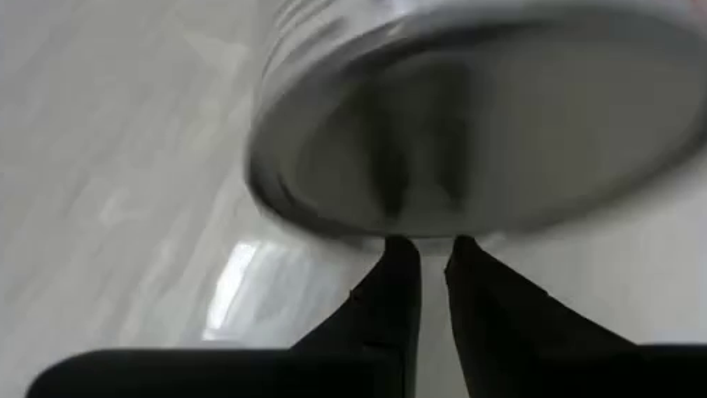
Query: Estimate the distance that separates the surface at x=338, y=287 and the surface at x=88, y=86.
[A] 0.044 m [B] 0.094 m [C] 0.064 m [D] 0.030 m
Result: B
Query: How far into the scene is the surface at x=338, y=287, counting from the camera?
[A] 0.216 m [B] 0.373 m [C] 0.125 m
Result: C
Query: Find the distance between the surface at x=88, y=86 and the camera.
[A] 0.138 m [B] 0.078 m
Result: A
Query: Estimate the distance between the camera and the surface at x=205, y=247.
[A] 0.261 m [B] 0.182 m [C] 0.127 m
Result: C
